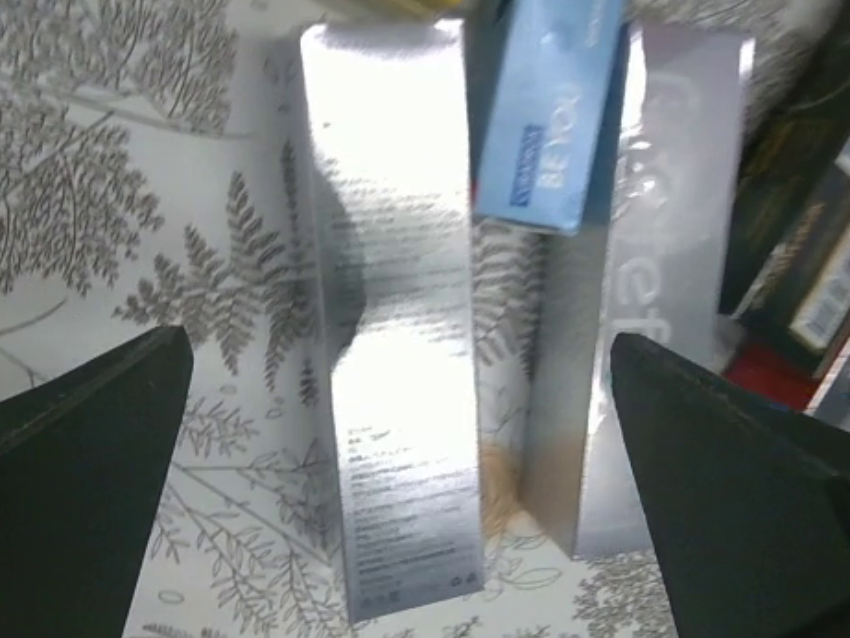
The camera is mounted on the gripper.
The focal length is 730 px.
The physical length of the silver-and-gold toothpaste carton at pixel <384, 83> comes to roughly 6.5 inches.
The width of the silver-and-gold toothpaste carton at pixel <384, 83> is 1.6 inches.
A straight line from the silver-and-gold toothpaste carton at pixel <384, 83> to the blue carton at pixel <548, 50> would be 1.8 inches long.
